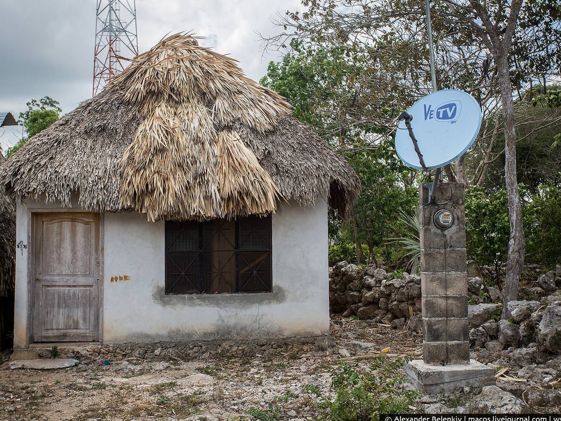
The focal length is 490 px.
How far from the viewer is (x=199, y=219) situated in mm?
6783

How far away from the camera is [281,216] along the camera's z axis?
23.3 feet

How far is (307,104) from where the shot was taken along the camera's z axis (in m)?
12.8

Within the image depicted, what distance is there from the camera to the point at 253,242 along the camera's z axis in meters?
7.10

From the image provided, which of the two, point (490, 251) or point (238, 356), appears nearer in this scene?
point (238, 356)

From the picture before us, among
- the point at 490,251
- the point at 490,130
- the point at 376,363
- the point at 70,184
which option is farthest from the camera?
the point at 490,130

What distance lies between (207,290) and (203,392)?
2.00m

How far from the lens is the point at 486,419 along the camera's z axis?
12.4 feet

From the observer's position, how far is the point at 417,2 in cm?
834

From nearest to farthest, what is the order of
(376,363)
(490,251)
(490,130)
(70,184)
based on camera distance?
(376,363) → (70,184) → (490,251) → (490,130)

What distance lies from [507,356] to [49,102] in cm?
1773

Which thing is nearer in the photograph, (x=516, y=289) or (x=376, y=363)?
(x=376, y=363)

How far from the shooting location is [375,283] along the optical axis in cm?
938

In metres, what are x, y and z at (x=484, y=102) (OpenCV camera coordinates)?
(4.34, -2.30, 10.46)

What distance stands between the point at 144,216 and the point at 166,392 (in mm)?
2625

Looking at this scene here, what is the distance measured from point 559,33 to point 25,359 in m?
9.64

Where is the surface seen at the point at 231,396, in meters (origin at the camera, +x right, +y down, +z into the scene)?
(-0.50, 1.89, 5.04)

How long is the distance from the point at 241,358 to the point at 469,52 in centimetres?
680

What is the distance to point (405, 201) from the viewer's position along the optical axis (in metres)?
10.5

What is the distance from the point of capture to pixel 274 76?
14.4 meters

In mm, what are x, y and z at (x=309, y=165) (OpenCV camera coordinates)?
(412, -630, 6941)

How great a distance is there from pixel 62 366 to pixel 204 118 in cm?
380
